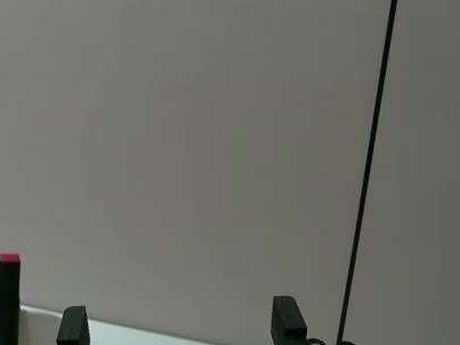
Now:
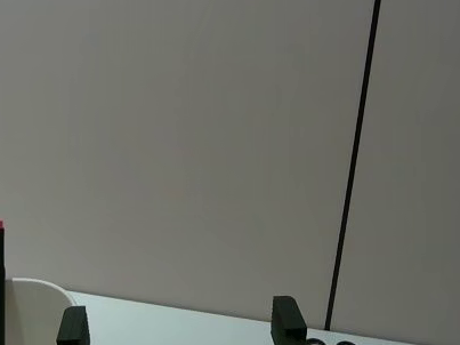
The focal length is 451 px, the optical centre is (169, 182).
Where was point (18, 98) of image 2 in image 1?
[37, 133]
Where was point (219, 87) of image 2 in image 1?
[229, 124]
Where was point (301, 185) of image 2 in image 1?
[309, 220]
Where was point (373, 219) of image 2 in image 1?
[382, 254]
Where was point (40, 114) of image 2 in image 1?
[57, 148]
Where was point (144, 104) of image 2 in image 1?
[156, 139]
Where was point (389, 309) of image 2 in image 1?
[400, 344]
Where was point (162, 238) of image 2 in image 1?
[173, 269]
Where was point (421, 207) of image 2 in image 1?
[429, 243]
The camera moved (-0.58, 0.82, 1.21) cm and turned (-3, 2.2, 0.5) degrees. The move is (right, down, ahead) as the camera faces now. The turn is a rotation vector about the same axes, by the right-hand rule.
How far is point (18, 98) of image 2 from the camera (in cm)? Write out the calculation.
In image 1: (37, 133)
Lens distortion: small
With the camera's turn undone = (37, 133) rotated by (3, -2.2, -0.5) degrees = (16, 109)
Disparity in y = 109 - 98 = 11 px
Pixels from centre = 109 - 182 = -73 px
Depth = (focal length * move down - pixels from centre * move ahead) / disparity = (451 * 0.82 - (-73) * 1.21) / 11 = (369.82 - (-88.33)) / 11 = 458.15 / 11 = 41.6 cm
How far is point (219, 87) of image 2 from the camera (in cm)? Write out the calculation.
In image 1: (229, 124)
Lens distortion: small
With the camera's turn undone = (229, 124) rotated by (3, -2.2, -0.5) degrees = (211, 100)
Disparity in y = 100 - 87 = 13 px
Pixels from centre = 100 - 182 = -82 px
Depth = (focal length * move down - pixels from centre * move ahead) / disparity = (451 * 0.82 - (-82) * 1.21) / 13 = (369.82 - (-99.22)) / 13 = 469.04 / 13 = 36.1 cm
